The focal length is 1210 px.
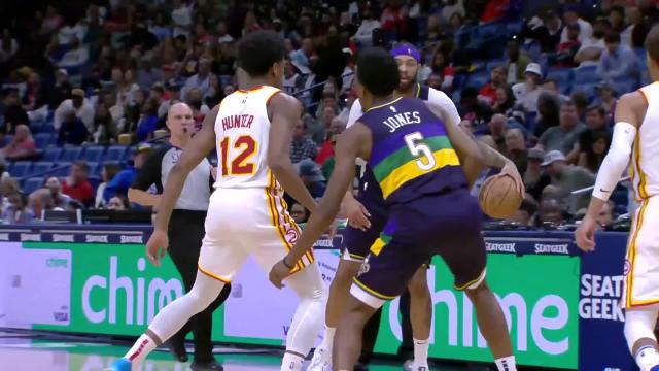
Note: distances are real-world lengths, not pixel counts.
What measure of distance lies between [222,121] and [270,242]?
2.57ft

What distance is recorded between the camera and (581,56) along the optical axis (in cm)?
1504

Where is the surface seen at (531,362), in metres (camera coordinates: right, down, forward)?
(1.52, 1.33, 9.13)

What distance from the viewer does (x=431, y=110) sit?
6473mm

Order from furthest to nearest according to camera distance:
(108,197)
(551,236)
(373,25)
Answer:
(373,25) > (108,197) > (551,236)

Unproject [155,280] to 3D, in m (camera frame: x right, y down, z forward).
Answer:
(-1.67, 0.92, 11.71)

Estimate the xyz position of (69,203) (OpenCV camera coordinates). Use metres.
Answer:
(-3.34, 0.23, 15.62)

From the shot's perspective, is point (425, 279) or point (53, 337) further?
point (53, 337)

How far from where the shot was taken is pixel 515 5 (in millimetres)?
18062

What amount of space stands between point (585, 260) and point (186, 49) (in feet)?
46.0

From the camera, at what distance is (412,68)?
7.95m

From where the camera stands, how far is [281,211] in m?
6.97

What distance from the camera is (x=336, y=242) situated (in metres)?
10.5

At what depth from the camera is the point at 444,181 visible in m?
6.13

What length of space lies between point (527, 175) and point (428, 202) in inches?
228

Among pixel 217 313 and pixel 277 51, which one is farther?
pixel 217 313

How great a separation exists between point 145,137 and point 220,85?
1.42 meters

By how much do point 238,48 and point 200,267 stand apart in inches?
51.1

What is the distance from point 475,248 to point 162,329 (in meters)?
2.06

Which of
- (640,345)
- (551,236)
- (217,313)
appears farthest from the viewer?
(217,313)

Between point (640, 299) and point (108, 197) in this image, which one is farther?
point (108, 197)

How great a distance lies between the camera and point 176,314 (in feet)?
23.5

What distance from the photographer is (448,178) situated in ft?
20.2
